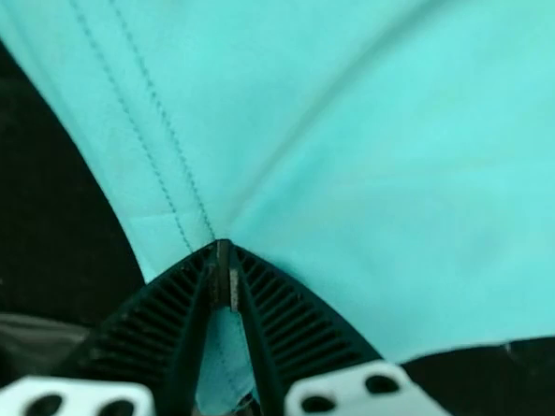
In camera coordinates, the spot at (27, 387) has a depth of 0.072 m.
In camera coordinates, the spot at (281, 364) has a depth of 0.087 m.
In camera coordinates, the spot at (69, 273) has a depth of 0.142 m.
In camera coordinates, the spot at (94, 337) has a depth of 0.089 m.
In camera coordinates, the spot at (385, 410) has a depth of 0.073 m.
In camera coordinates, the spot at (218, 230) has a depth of 0.135 m.
